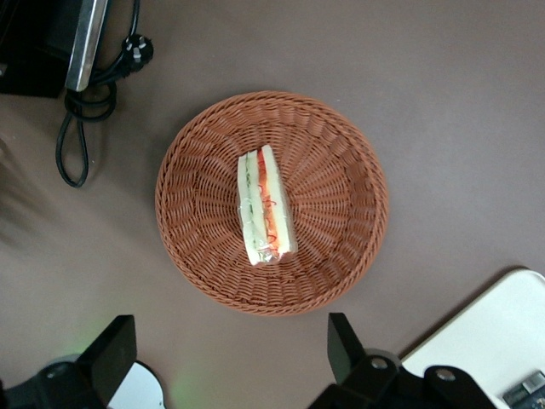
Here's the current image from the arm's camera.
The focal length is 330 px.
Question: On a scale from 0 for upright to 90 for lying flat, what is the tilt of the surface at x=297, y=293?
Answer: 30°

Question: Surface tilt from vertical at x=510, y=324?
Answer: 90°

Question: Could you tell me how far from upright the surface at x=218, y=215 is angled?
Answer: 90°

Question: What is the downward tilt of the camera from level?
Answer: 75°

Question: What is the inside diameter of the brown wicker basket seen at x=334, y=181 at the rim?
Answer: 27 cm

